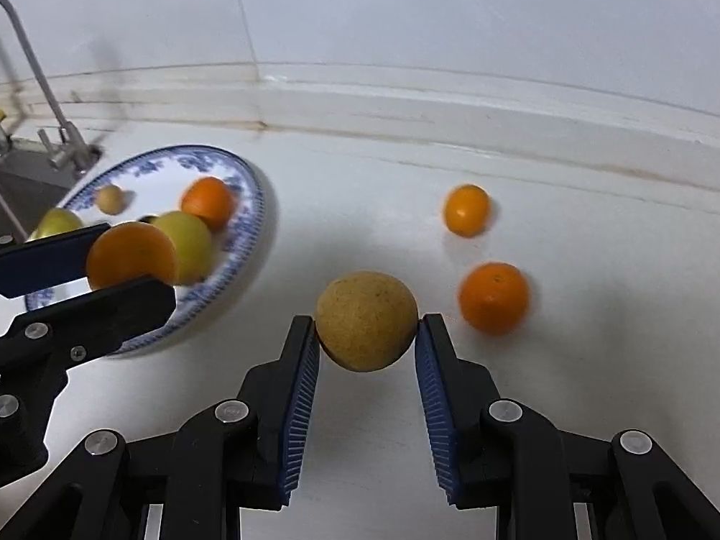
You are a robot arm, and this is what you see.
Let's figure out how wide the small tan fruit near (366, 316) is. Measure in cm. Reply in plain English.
Probably around 2.7 cm.
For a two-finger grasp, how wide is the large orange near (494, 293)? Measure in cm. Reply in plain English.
roughly 3.9 cm
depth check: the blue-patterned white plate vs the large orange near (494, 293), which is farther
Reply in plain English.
I think the blue-patterned white plate.
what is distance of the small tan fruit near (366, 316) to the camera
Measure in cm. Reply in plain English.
About 10.9 cm.
